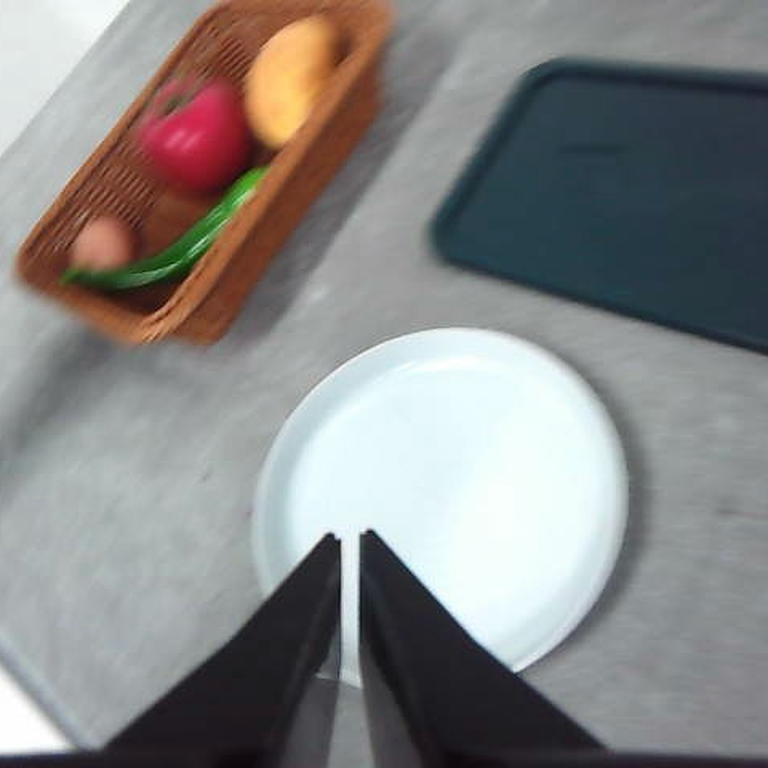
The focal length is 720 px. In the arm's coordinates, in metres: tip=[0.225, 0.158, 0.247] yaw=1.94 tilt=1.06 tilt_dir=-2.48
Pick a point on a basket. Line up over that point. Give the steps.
Basket: pixel (304, 176)
Where the gripper would land: (602, 750)
Error right in the picture ≈ -0.114 m
Error up in the picture ≈ 0.342 m
Picture right, in the arm's axes = (cos(yaw), sin(yaw)) = (cos(1.94), sin(1.94)) = (-0.361, 0.933)
Picture up, in the arm's axes = (-sin(yaw), cos(yaw)) = (-0.933, -0.361)
Move = error right × picture right + error up × picture up = -0.114 × (-0.361, 0.933) + 0.342 × (-0.933, -0.361) = (-0.278, -0.230) m
New position = tip + move = (0.225, 0.158) + (-0.278, -0.230) = (-0.053, -0.072) m
Length of the move = √((-0.278)² + (-0.230)²) = 0.361 m
Lined up before moving (within 0.02 m)? 0.361 ≥ 0.02, so no
